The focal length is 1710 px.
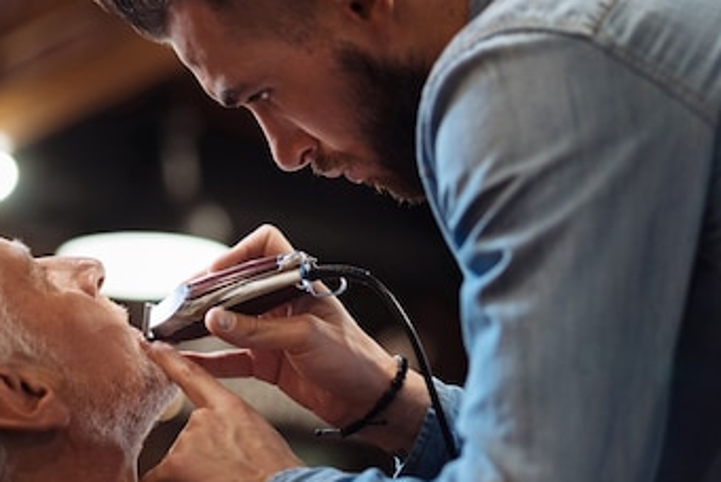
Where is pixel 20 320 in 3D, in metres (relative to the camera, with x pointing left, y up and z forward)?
(0.38, -0.09, 1.88)

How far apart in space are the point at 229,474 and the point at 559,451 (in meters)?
0.35

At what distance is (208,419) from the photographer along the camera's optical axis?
1.47 m

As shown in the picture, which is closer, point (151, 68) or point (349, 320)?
point (349, 320)

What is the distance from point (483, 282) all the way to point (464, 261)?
0.15 feet

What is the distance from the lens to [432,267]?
6562 mm

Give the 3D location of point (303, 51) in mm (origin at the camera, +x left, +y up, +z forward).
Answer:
(51, 168, 1514)

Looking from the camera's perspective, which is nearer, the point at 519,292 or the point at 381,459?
the point at 519,292

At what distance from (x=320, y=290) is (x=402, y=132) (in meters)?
0.22

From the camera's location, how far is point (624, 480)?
3.88 feet

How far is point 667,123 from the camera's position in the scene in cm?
122

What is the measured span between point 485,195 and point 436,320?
213 inches

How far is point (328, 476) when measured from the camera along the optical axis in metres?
1.34

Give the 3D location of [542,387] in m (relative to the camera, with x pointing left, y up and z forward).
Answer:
(-0.12, -0.10, 1.17)

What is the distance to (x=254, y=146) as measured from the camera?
6210 millimetres

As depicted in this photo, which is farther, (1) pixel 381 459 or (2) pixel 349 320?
(1) pixel 381 459

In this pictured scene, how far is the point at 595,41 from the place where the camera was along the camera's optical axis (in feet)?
4.04

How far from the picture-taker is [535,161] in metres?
1.19

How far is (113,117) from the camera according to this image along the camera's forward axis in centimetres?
571

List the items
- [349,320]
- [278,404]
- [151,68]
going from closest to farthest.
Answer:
1. [349,320]
2. [151,68]
3. [278,404]

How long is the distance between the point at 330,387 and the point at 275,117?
311mm

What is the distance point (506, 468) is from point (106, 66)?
4.14 metres

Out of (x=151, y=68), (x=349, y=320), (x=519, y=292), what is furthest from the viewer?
(x=151, y=68)
